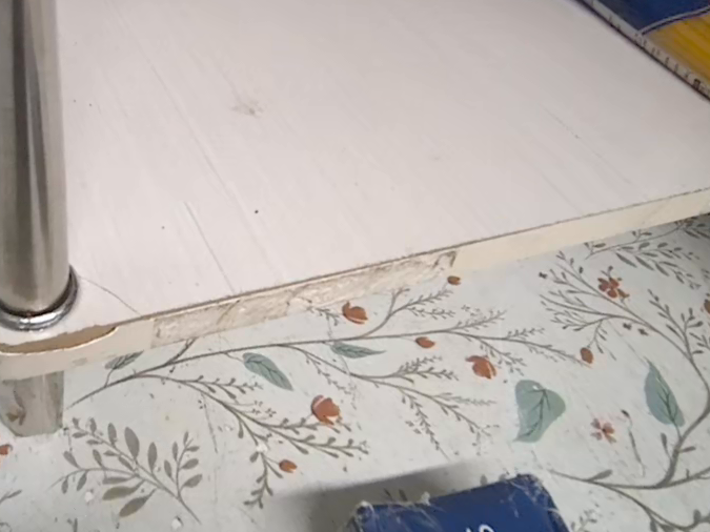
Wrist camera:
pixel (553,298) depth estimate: 0.378 meters.
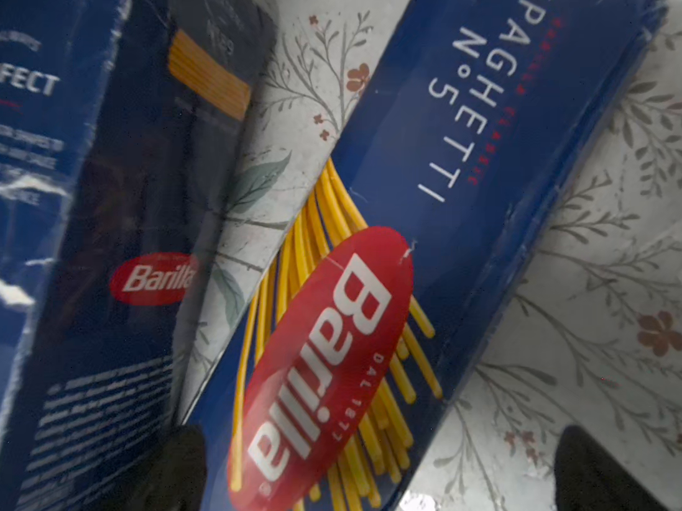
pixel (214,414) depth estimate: 0.131 meters.
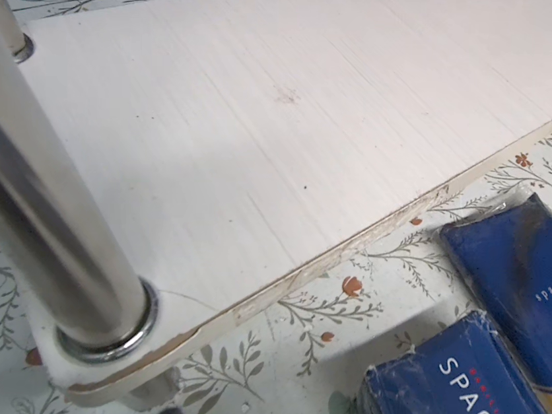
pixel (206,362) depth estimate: 0.235 meters.
